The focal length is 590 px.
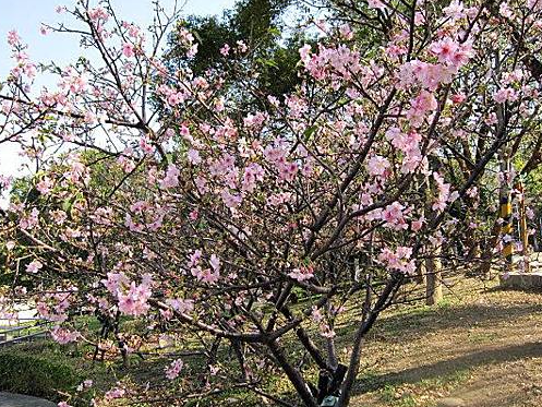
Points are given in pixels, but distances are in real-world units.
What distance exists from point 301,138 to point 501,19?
1.80 meters

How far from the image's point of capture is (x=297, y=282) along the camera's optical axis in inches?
105

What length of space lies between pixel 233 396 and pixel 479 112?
454cm

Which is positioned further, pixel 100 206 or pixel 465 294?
pixel 465 294

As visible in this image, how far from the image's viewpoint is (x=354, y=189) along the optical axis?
2.92 m

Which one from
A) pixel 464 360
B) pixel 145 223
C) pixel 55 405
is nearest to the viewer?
pixel 145 223

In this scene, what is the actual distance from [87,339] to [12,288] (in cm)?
58

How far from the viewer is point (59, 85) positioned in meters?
3.76

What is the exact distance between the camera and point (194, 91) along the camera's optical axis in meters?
3.44

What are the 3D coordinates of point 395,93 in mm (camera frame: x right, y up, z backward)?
(494, 437, -2325)

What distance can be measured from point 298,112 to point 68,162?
1.44 meters

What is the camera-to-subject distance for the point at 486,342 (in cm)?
659

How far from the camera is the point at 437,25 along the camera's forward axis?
2599 mm

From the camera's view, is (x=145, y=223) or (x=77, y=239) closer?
(x=145, y=223)

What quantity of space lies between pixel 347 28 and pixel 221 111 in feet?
3.69

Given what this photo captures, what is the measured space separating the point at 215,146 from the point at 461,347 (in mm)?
4722

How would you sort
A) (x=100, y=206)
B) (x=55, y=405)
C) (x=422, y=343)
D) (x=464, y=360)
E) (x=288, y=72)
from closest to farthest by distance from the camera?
(x=100, y=206)
(x=464, y=360)
(x=422, y=343)
(x=55, y=405)
(x=288, y=72)

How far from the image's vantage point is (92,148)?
3666 millimetres

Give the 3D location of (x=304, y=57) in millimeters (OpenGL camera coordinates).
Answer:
(167, 720, -2892)

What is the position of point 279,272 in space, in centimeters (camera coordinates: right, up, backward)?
(4, -31, -265)

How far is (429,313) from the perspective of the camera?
9000mm

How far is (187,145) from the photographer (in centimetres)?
314

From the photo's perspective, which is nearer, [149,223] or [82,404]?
[149,223]
